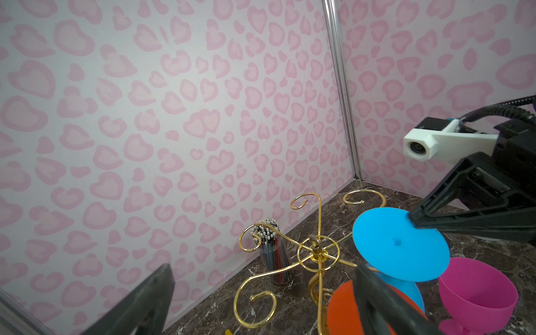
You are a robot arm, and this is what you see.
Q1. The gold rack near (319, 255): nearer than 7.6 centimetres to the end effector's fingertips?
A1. No.

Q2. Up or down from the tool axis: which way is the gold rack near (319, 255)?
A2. Down.

